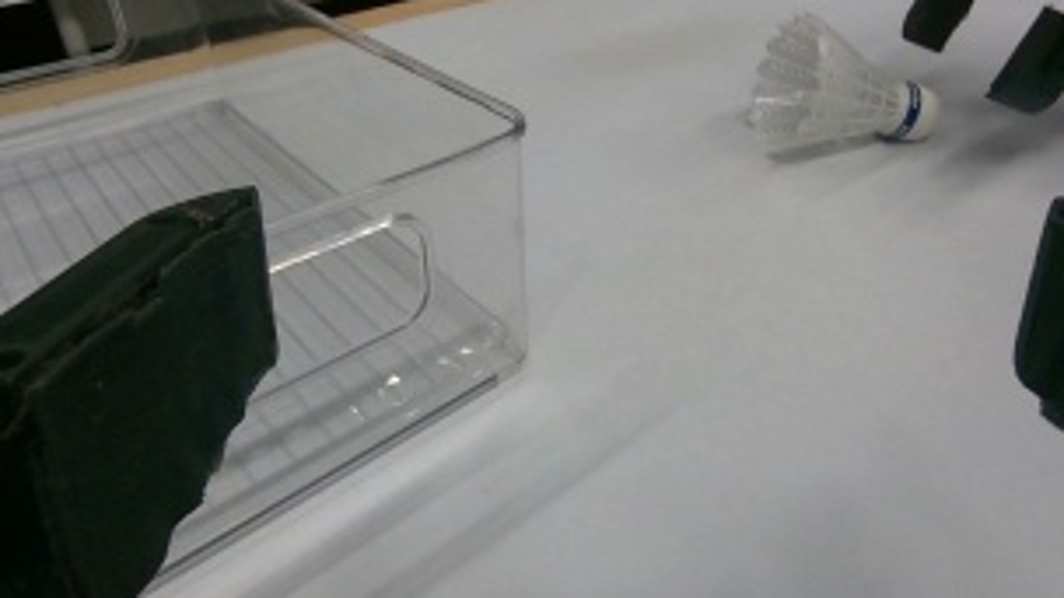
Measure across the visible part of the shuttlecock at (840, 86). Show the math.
Actual size ≈ 4.7 cm
Endpoints: (835, 30), (846, 138)
Size in pixels = √((846 − 835)² + (138 − 30)²) = 109 px
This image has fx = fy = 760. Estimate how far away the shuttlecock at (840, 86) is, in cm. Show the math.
Distance from the camera = focal length × actual size / size in pixels = 760 × 4.7 / 109 = 32.8 cm
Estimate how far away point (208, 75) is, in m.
0.375
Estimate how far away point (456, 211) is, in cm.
17.9
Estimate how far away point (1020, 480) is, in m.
0.190
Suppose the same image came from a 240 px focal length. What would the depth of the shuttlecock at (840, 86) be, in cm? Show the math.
Distance from the camera = focal length × actual size / size in pixels = 240 × 4.7 / 109 = 10.3 cm
